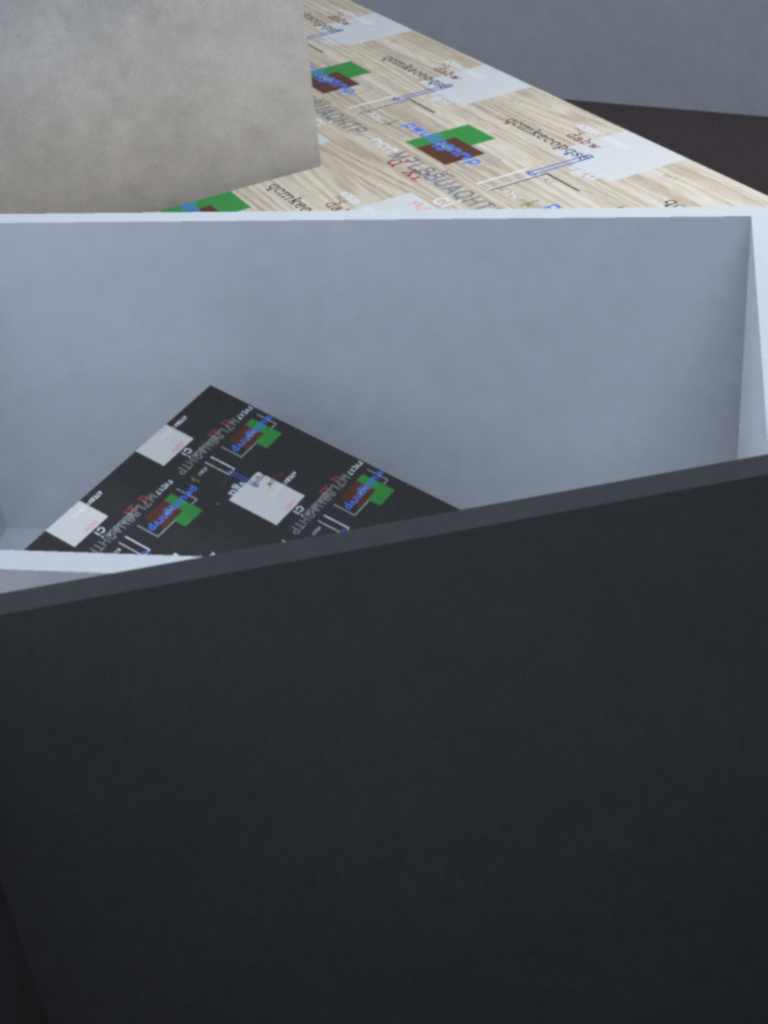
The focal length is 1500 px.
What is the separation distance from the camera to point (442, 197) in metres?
1.079

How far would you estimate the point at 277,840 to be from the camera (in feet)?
1.299

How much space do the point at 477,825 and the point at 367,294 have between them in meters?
0.309

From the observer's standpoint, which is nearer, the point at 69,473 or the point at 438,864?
the point at 438,864

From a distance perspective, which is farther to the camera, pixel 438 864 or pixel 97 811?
pixel 438 864

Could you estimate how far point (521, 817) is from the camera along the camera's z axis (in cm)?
40.9

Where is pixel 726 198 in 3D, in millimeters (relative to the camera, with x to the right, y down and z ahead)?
(236, -216, 1037)

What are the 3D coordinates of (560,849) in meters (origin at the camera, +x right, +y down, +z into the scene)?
(0.049, 0.094, 0.419)

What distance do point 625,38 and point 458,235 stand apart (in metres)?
3.256

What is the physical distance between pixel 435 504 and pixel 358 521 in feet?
0.113

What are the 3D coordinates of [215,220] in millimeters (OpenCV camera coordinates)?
(-73, -126, 649)

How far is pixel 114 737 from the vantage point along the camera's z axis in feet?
1.202

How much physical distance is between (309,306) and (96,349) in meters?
0.106

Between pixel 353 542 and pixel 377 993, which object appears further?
pixel 377 993

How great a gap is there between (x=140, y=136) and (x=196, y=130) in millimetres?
43

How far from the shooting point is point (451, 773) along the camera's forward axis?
39.5 centimetres

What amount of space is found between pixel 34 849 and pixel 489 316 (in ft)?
1.140

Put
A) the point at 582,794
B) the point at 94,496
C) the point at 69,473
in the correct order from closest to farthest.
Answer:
the point at 582,794 → the point at 94,496 → the point at 69,473

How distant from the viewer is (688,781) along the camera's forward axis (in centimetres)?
41.4

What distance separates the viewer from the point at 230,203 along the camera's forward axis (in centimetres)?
110.3

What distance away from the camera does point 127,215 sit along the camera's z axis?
0.661 meters

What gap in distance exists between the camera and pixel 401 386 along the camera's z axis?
2.232 feet

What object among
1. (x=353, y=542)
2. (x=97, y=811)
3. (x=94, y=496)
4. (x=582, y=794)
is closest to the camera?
(x=353, y=542)
